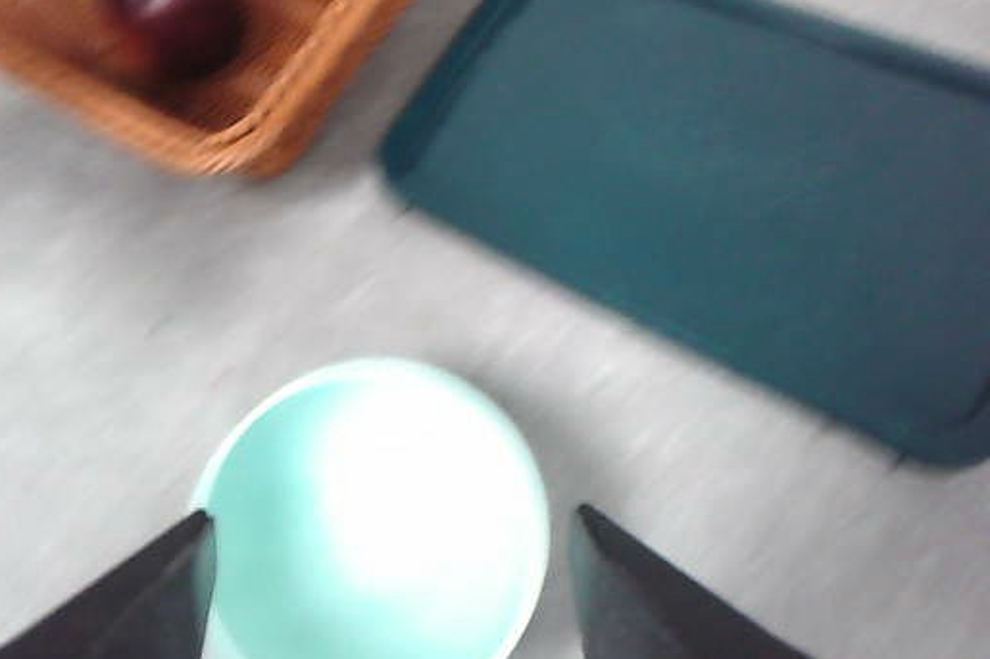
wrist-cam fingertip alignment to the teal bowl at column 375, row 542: Left by 1 cm and down by 12 cm
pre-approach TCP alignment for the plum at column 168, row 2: Left by 10 cm and up by 7 cm
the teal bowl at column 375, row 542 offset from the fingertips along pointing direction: 16 cm
